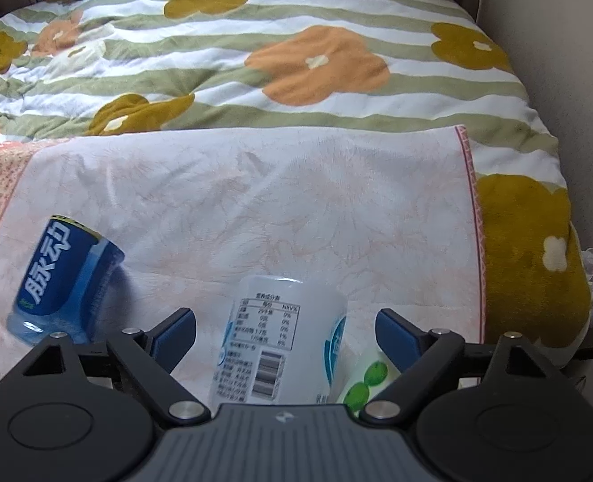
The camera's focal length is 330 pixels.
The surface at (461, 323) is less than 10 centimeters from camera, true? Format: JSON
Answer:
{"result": false}
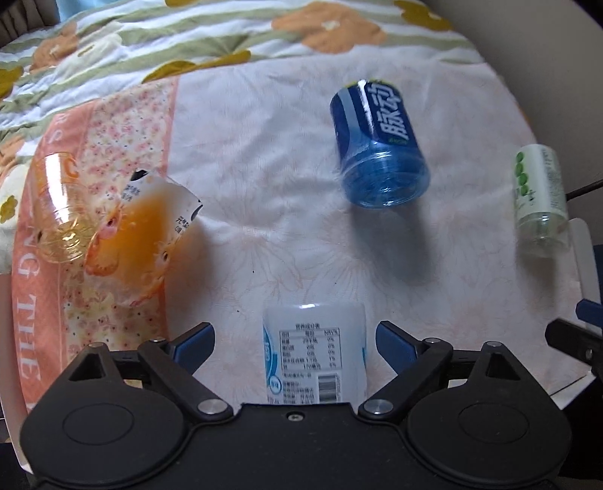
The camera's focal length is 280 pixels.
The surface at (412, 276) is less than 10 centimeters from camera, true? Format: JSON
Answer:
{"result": false}
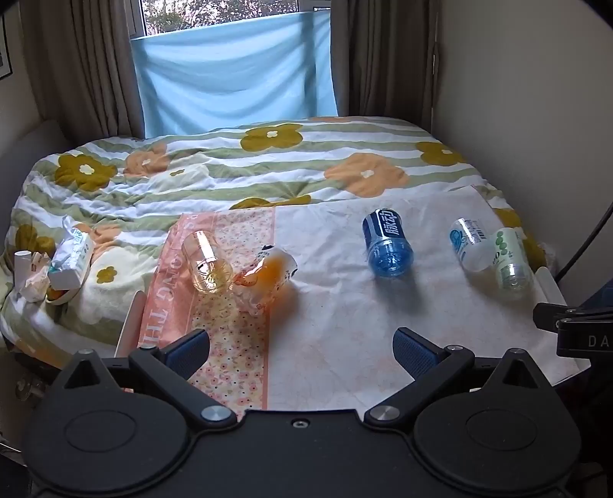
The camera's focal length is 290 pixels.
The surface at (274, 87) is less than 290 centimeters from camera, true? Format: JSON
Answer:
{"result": true}
